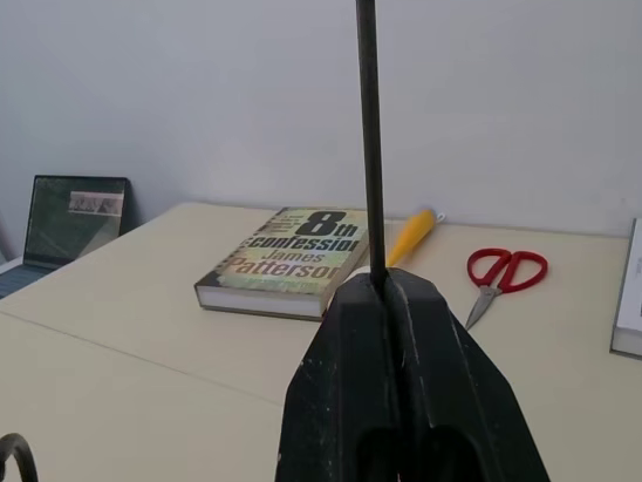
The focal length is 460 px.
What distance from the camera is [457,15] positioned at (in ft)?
1.77

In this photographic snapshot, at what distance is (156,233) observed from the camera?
2.603 feet

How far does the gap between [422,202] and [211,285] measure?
1.069ft

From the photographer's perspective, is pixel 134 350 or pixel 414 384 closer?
pixel 414 384

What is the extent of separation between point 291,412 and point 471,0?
58.1 cm

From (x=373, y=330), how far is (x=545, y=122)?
0.56 m

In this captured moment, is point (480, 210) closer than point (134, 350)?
No

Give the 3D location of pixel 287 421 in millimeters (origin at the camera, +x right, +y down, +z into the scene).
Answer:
(-5, 25, 62)

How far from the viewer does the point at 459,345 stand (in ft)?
0.22

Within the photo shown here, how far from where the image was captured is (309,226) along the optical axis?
0.65 meters

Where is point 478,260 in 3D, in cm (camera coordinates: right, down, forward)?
(19.5, 2.4, 55.9)

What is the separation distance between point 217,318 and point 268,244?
0.13m

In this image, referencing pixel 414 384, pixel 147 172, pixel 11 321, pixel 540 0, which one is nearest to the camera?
pixel 414 384

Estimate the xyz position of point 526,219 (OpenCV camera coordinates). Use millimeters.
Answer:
(277, -29, 608)

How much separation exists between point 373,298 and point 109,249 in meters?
0.78

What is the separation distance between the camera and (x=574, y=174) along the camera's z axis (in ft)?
1.82

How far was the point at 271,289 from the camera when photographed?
515 millimetres

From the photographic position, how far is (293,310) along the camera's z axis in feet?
1.66

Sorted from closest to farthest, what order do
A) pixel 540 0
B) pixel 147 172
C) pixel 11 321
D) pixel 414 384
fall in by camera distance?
1. pixel 414 384
2. pixel 540 0
3. pixel 11 321
4. pixel 147 172

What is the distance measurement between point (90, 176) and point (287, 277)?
721mm

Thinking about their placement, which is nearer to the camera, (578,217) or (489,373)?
(489,373)

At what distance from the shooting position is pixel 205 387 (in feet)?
1.42

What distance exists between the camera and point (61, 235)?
3.492 ft
